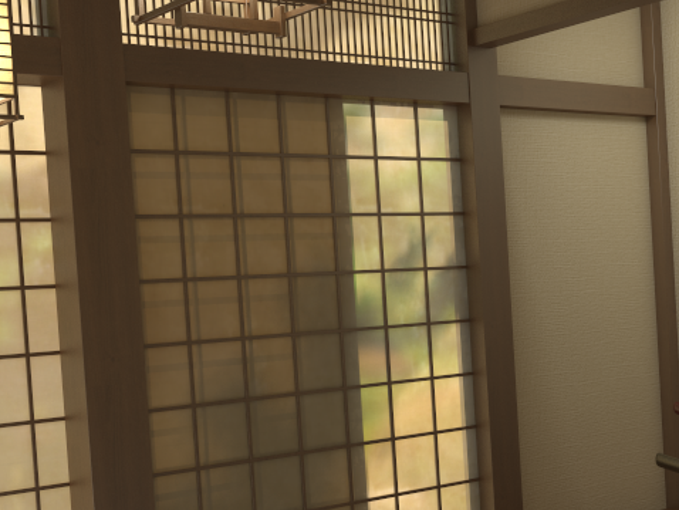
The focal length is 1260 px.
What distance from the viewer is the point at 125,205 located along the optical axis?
473cm

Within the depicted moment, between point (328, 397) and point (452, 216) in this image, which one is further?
point (452, 216)

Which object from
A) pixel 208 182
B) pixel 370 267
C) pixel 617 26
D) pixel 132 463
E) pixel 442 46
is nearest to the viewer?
pixel 132 463

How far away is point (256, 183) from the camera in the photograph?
521 centimetres

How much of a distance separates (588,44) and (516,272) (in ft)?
4.25

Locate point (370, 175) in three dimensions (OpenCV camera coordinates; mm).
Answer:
(134, -347, 5593)

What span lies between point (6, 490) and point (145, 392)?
24.4 inches

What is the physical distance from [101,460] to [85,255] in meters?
0.76

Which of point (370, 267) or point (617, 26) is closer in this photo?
point (370, 267)

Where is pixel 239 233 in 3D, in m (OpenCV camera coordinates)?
(-0.41, -0.08, 5.14)

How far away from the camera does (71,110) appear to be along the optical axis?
15.2 feet

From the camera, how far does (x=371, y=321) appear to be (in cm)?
554

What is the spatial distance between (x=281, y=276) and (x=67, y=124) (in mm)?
1137

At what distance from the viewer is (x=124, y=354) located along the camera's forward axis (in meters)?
4.68

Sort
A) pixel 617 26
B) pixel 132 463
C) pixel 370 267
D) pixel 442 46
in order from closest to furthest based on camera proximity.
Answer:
1. pixel 132 463
2. pixel 370 267
3. pixel 442 46
4. pixel 617 26

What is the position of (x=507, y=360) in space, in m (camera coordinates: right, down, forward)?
(0.79, 0.50, 5.92)

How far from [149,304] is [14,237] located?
568 millimetres

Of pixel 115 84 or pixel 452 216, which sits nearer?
pixel 115 84

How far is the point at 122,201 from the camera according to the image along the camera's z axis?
15.5 ft

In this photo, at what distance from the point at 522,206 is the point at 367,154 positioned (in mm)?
970

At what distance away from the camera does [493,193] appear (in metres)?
5.93

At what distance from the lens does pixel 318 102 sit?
5.45m

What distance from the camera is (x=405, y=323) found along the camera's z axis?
5664 millimetres
